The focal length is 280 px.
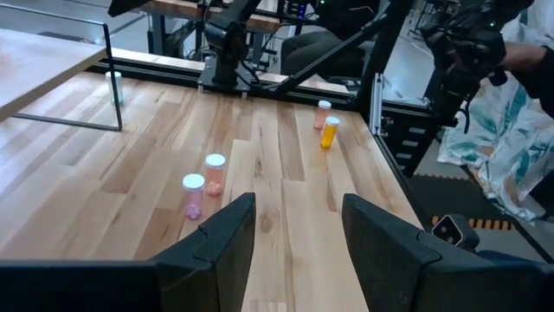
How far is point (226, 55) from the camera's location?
2.163 ft

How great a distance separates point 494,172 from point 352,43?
2.386 metres

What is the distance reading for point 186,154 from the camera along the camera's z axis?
0.483m

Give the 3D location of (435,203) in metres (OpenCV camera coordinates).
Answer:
(1.148, 0.326, 2.037)

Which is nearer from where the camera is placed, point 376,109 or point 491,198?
point 376,109

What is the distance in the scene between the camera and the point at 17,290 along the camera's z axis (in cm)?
3.4

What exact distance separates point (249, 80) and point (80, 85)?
38.0 cm

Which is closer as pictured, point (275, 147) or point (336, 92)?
point (275, 147)

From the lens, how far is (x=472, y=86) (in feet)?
2.321

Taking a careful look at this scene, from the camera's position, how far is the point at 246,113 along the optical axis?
25.33 inches

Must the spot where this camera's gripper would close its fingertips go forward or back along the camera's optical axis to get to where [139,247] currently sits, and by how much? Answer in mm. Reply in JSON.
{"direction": "forward", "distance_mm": 220}

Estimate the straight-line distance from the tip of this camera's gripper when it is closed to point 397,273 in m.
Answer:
0.046

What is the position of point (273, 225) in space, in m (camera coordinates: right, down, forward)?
(-0.008, 0.094, 0.392)

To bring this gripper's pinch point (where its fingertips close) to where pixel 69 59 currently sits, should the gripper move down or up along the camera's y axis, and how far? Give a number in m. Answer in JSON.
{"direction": "up", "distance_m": 0.147}

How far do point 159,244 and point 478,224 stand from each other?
224.9cm

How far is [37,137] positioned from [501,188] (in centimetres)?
279.9

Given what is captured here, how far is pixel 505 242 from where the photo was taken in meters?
1.847

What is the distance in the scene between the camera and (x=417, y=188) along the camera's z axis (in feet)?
7.027

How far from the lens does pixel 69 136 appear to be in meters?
0.467

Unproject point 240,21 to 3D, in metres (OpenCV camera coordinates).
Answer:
(-0.086, -0.305, 0.620)

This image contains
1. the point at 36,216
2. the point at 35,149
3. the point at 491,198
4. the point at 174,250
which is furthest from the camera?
the point at 491,198

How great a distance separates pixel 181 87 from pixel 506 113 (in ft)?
8.928

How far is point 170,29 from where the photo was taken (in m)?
1.860

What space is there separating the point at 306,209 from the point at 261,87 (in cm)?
38.7

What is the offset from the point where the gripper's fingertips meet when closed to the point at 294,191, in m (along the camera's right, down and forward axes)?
(0.016, 0.035, 0.346)

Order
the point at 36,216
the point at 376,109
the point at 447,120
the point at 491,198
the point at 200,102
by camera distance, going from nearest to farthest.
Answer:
the point at 36,216 < the point at 200,102 < the point at 376,109 < the point at 447,120 < the point at 491,198

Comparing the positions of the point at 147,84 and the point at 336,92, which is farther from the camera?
the point at 336,92
